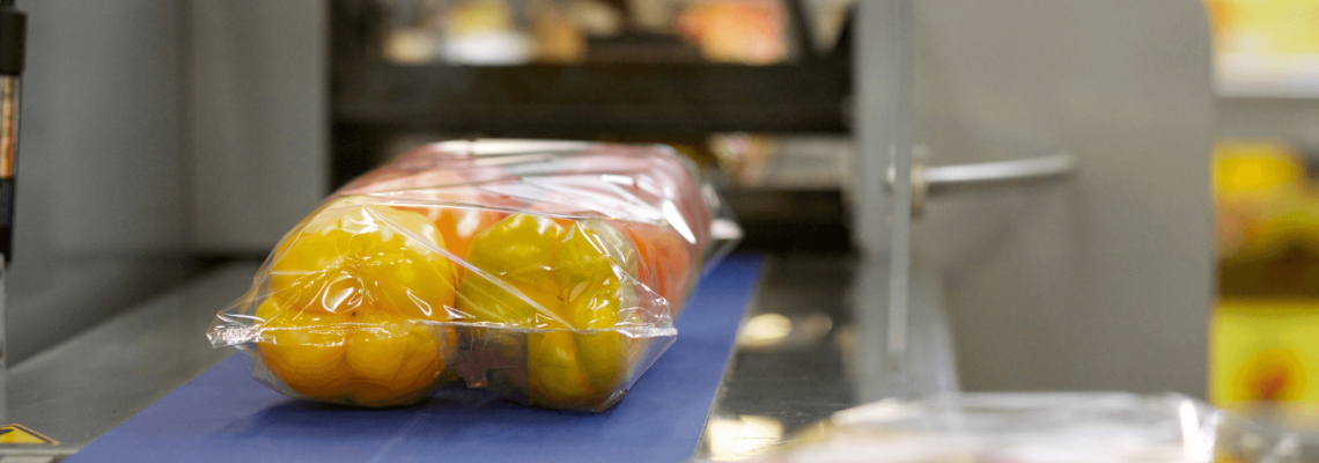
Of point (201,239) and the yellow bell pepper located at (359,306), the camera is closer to the yellow bell pepper located at (359,306).
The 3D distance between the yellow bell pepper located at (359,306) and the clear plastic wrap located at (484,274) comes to 48 mm.
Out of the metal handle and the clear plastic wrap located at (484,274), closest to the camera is the clear plastic wrap.
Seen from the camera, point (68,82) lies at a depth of 827 mm.
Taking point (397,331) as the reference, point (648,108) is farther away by 516 mm.
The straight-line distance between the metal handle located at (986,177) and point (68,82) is 537 mm.
